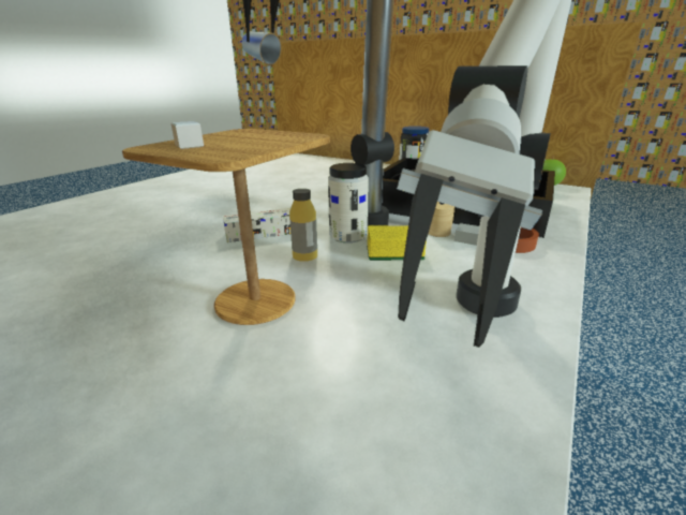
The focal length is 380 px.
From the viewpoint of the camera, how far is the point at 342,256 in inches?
26.16

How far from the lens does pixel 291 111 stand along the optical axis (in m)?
1.55

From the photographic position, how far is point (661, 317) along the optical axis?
160.1 centimetres

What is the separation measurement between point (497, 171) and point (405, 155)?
902 mm

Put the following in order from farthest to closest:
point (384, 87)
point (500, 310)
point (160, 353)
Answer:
point (384, 87)
point (500, 310)
point (160, 353)

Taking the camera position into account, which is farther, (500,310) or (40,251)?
(40,251)

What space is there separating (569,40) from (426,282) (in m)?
0.89

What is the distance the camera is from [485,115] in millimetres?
318

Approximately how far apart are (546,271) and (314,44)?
1.20m

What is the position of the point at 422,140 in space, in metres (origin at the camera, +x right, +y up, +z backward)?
(0.241, 0.354, -1.140)

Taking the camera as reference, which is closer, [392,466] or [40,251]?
[392,466]

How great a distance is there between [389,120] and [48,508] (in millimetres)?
1316

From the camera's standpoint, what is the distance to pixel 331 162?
4.454 feet

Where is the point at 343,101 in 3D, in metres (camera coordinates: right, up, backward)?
(0.002, 0.582, -1.409)

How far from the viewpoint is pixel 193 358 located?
0.43 m

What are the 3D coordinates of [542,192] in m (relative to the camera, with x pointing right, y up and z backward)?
(0.489, 0.159, -0.923)

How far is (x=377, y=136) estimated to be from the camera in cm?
70.1

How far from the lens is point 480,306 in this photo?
24.2 centimetres

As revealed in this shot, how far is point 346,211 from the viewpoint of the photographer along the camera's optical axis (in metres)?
0.68

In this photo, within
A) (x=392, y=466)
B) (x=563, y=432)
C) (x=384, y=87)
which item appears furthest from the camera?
(x=384, y=87)

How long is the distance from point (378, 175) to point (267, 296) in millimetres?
345

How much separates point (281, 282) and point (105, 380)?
0.817 feet

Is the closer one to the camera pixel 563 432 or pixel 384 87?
pixel 563 432
